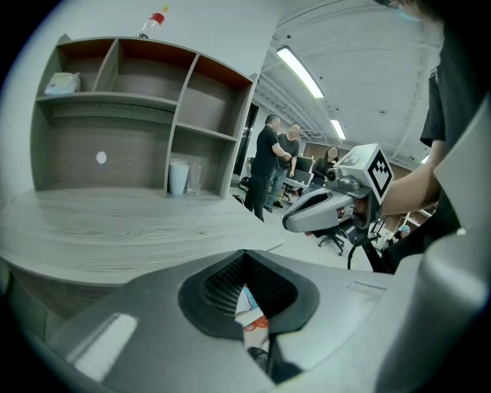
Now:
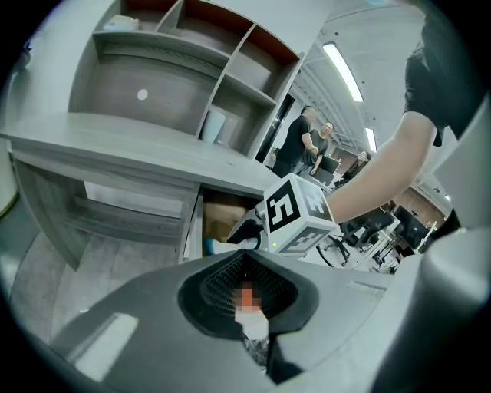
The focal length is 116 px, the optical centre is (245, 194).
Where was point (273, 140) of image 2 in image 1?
[245, 153]
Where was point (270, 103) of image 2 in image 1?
[230, 140]
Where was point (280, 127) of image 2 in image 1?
[250, 134]
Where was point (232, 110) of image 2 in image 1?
[194, 152]
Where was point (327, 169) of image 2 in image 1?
[303, 168]
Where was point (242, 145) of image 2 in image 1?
[212, 183]
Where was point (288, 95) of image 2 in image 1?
[252, 104]
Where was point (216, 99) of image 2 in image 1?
[175, 147]
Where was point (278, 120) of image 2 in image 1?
[246, 128]
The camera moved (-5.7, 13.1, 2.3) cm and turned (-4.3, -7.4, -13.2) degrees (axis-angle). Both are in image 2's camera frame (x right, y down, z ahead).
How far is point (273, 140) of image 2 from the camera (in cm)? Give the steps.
Match in image 1: (245, 153)
Lens distortion: small
Corrected for the turn = (245, 153) rotated by (4.3, 7.4, 13.2) degrees = (271, 145)
Shift in y = 145 - 140 = 5 px, too small to triangulate
Depth: about 338.6 cm
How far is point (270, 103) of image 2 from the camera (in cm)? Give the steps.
Match in image 1: (230, 140)
Lens distortion: too large to triangulate
Depth: about 42.8 cm
